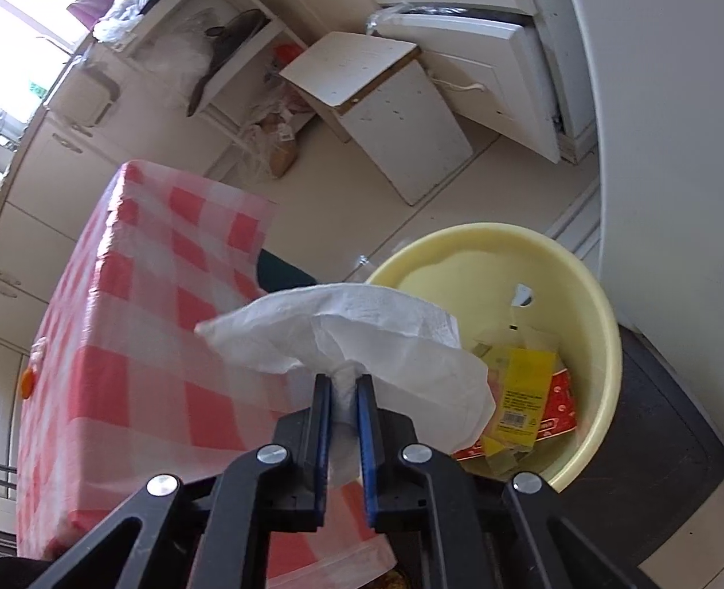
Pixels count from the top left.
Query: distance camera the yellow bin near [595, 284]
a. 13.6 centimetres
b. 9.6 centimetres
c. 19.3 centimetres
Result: c
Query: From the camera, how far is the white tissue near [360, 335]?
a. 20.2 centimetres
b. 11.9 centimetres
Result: b
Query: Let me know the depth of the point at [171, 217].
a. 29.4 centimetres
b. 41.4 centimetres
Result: b
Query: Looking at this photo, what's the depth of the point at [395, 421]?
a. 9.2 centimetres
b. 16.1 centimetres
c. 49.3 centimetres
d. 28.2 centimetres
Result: a
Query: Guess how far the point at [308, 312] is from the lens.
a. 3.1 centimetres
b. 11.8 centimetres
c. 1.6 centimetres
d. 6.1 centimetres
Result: b
